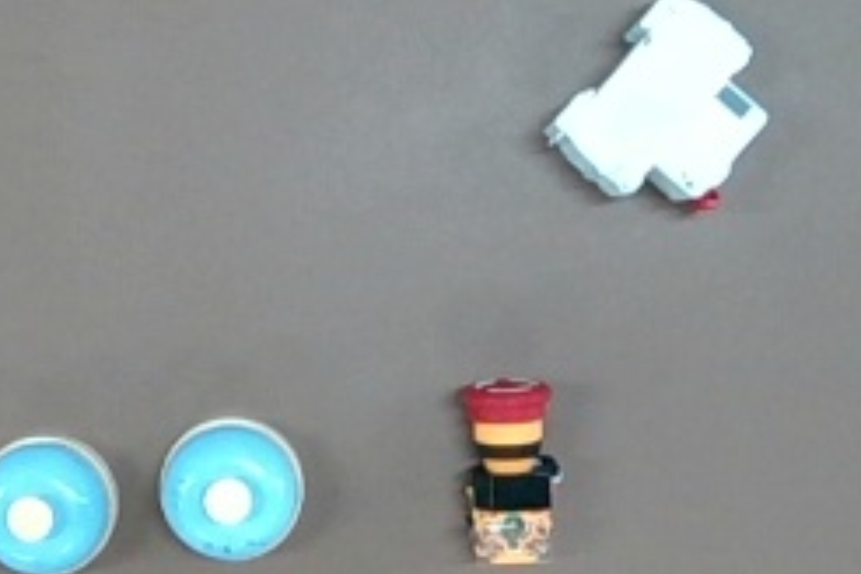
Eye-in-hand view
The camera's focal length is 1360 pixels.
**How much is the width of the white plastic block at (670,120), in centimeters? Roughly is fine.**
It's about 8 centimeters across.

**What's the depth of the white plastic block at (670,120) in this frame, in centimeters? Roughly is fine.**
About 55 centimeters.

